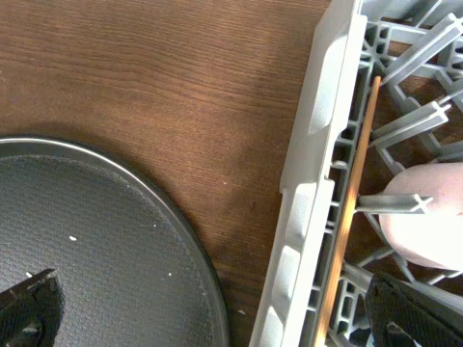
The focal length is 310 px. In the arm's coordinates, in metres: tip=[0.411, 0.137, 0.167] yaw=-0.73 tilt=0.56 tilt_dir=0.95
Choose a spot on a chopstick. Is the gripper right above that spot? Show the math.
Chopstick: pixel (354, 193)
Where the gripper would land: (224, 239)
Gap right in the image: about 0.101 m
Gap up in the image: about 0.039 m
Image right, in the arm's axes = (cos(yaw), sin(yaw)) = (cos(-0.73), sin(-0.73)) = (0.745, -0.667)
Image up, in the arm's axes = (-sin(yaw), cos(yaw)) = (0.667, 0.745)
Move = gap right * image right + gap up * image up = 0.101 * (0.745, -0.667) + 0.039 * (0.667, 0.745) = (0.101, -0.038) m
Goal = tip + move = (0.411, 0.137) + (0.101, -0.038) = (0.512, 0.099) m
Distance to move = sqrt(0.101^2 + (-0.038)^2) = 0.108 m
Lined up (within 0.02 m)? 0.108 >= 0.02, so no
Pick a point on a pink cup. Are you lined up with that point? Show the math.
Pink cup: pixel (449, 217)
Where the gripper would land: (224, 239)
Gap right in the image: about 0.124 m
Gap up in the image: about 0.021 m
Image right, in the arm's axes = (cos(yaw), sin(yaw)) = (cos(-0.73), sin(-0.73)) = (0.745, -0.667)
Image up, in the arm's axes = (-sin(yaw), cos(yaw)) = (0.667, 0.745)
Move = gap right * image right + gap up * image up = 0.124 * (0.745, -0.667) + 0.021 * (0.667, 0.745) = (0.106, -0.067) m
Goal = tip + move = (0.411, 0.137) + (0.106, -0.067) = (0.517, 0.070) m
Distance to move = sqrt(0.106^2 + (-0.067)^2) = 0.125 m
Lined up (within 0.02 m)? 0.125 >= 0.02, so no
